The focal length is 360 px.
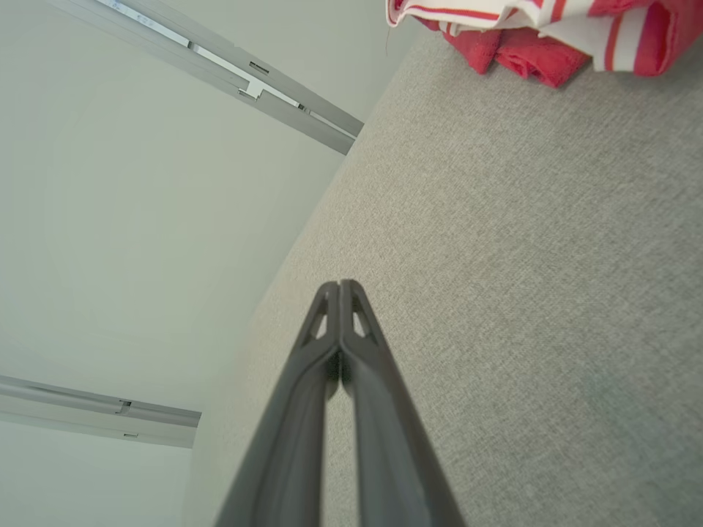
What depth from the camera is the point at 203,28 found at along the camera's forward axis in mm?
581

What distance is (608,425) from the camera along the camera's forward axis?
130mm

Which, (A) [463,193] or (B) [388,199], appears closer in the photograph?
(A) [463,193]

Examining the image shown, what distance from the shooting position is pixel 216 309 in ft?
3.04

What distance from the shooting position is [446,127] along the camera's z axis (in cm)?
25.7

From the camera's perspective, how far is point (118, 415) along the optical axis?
3.339 ft

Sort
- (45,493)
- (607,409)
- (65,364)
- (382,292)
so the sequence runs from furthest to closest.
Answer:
(65,364) → (45,493) → (382,292) → (607,409)

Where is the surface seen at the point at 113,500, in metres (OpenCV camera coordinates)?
(-0.582, 0.582, 0.835)

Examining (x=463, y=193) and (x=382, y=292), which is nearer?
(x=463, y=193)

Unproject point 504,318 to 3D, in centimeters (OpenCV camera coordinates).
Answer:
(7.0, 2.5, 17.2)

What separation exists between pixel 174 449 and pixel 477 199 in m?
1.16

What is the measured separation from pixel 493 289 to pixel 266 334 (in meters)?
0.33

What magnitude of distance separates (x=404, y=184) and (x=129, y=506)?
1047 millimetres

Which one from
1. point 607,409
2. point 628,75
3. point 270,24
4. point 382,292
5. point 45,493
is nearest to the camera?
point 607,409

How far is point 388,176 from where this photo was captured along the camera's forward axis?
1.003 ft

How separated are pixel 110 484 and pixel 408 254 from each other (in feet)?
3.46

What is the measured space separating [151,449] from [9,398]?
0.43 metres

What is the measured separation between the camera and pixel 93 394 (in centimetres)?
102.5

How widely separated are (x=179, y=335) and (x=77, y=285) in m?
0.28

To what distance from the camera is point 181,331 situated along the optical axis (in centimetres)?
95.4

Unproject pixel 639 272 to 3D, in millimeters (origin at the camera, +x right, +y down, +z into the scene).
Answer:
(103, 3, 134)

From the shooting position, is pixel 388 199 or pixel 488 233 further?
pixel 388 199

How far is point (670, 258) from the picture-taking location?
12.8 centimetres
